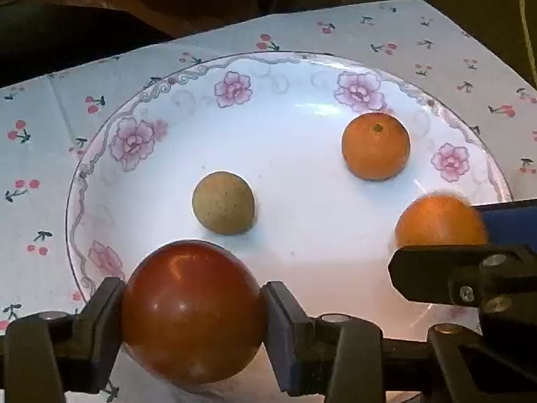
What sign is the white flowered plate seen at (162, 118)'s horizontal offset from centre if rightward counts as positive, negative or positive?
Negative.
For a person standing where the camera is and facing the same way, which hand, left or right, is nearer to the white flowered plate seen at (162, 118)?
Left.
